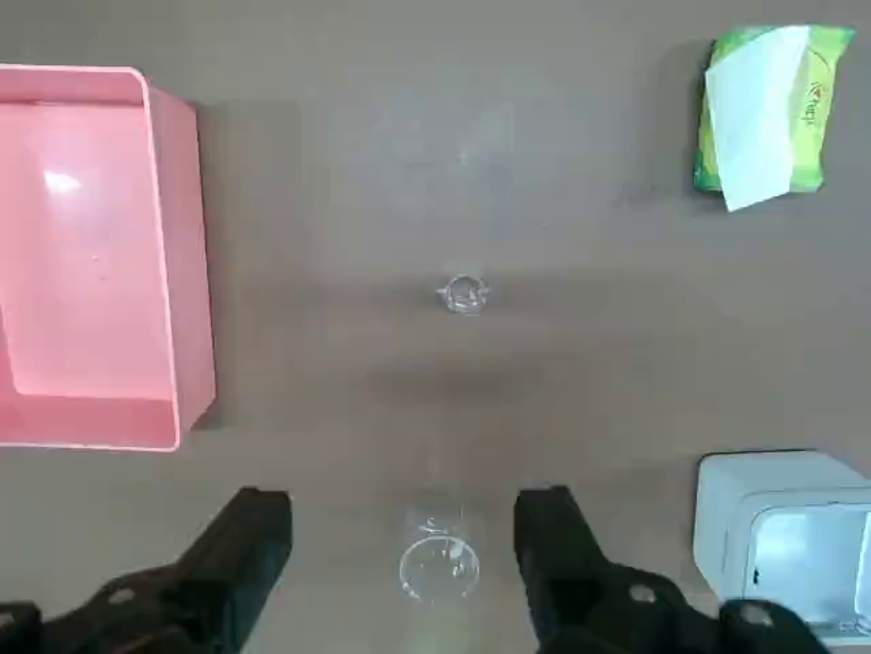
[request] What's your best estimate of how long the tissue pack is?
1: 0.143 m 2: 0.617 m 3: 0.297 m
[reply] 1: 0.143 m
